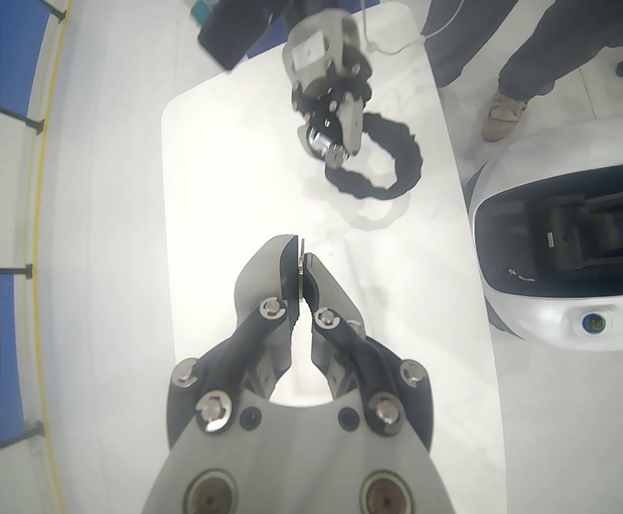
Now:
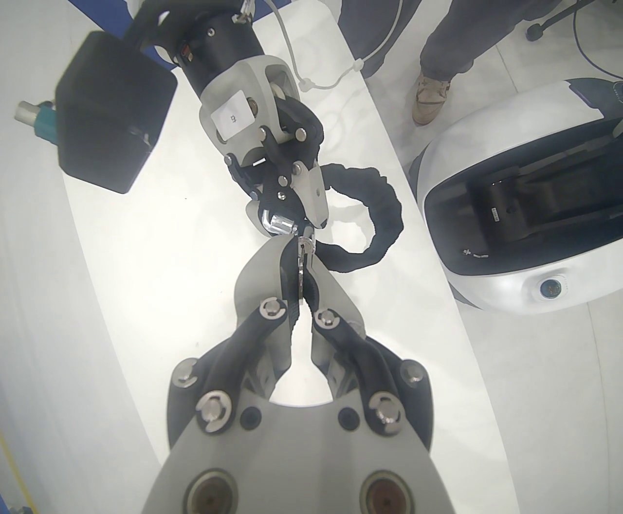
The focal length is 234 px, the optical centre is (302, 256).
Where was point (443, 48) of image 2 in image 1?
[523, 67]
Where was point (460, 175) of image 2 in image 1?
[519, 191]
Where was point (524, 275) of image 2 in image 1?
[567, 304]
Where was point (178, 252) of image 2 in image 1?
[239, 200]
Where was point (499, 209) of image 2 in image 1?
[556, 234]
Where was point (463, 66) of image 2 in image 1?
[543, 88]
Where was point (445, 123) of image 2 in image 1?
[515, 143]
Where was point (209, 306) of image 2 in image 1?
[253, 249]
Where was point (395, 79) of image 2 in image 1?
[470, 93]
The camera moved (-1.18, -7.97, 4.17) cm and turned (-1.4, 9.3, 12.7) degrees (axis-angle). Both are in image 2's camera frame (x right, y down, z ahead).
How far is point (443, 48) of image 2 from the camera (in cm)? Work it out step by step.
In image 1: (523, 67)
Lens distortion: too large to triangulate
Depth by eye ≈ 66.9 cm
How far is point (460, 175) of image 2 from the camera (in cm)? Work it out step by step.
In image 1: (519, 191)
Lens distortion: too large to triangulate
Depth by eye ≈ 62.8 cm
